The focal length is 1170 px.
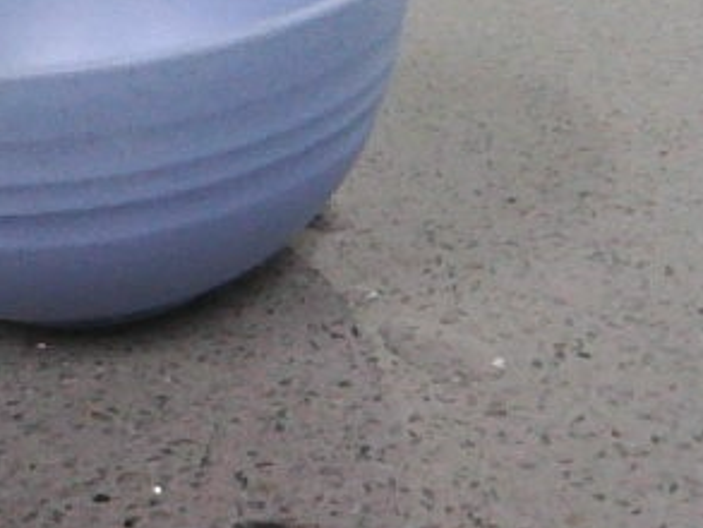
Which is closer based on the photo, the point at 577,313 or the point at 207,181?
the point at 207,181

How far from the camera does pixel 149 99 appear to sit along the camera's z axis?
7.27 inches

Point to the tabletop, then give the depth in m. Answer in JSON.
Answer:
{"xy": [610, 351], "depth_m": 0.240}

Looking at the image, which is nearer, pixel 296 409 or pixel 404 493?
pixel 404 493

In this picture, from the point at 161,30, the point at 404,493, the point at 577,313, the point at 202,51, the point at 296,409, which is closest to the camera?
the point at 202,51

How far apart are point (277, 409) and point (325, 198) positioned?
0.146 feet

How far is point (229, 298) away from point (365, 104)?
0.193ft

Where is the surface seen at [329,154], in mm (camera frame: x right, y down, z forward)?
(-4, -21, 223)

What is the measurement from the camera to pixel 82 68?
0.584 feet

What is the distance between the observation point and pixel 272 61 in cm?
19.3

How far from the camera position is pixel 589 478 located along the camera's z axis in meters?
0.208

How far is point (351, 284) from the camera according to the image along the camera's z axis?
0.866 feet

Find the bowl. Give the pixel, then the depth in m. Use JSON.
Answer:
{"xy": [49, 85], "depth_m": 0.178}

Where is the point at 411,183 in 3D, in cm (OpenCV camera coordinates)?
(1.5, -2.1, 30.6)

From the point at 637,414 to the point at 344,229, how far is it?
0.090 meters

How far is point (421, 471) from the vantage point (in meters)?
0.210

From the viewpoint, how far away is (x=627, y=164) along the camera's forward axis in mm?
313

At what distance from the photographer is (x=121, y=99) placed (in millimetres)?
183

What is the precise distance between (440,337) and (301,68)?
72mm
